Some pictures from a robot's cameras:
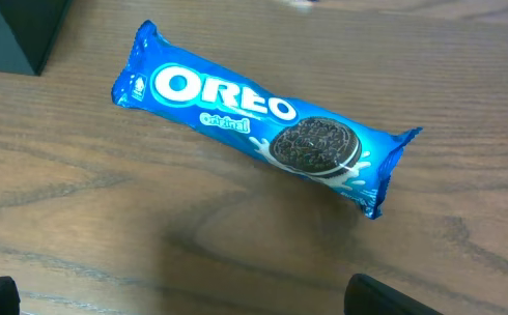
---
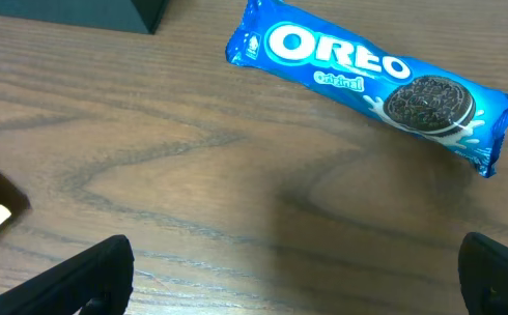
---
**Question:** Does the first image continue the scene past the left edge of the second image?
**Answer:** no

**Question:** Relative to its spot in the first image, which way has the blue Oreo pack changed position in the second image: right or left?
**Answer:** right

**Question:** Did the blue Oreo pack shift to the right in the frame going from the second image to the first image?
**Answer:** no

